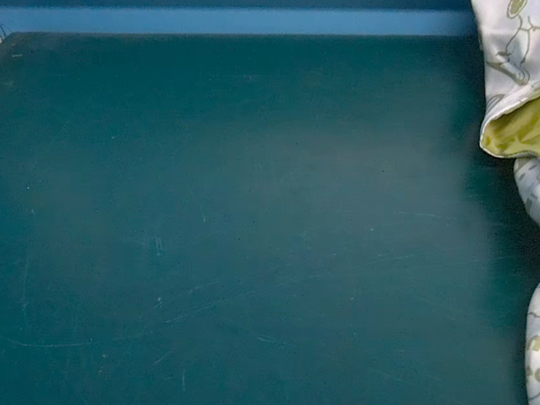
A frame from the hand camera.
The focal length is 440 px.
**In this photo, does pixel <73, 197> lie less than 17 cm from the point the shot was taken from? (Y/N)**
N

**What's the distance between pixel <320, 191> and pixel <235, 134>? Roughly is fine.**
7 cm

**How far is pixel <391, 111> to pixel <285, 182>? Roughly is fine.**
9 cm

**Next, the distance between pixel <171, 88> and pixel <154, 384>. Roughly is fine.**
21 cm

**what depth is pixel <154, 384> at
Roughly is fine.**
17 cm

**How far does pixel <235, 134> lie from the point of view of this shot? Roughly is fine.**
29 cm

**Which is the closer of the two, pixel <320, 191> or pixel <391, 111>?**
pixel <320, 191>

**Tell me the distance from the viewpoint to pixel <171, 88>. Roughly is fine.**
33 cm

